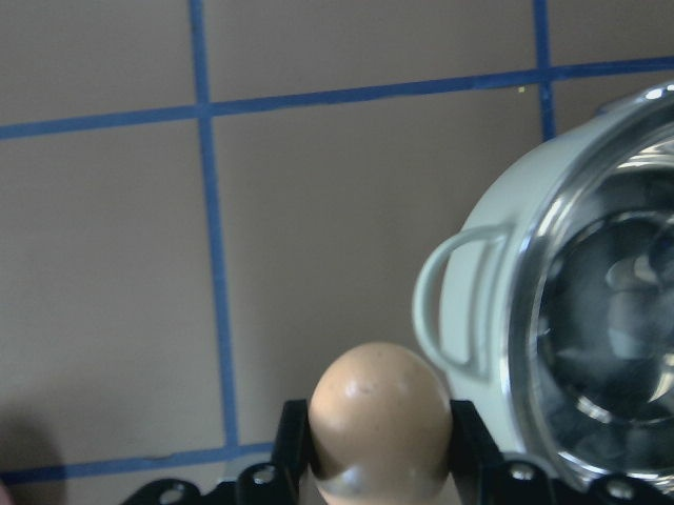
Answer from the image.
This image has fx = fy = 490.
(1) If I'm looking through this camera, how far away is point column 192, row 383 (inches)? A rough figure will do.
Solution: Roughly 14 inches from the viewpoint.
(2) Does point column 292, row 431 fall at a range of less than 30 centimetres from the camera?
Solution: yes
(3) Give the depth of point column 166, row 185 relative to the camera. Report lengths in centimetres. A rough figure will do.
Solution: 35 centimetres from the camera.
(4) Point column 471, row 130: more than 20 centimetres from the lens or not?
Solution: yes
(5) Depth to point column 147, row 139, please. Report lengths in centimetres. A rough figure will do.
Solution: Point column 147, row 139 sits about 35 centimetres away.
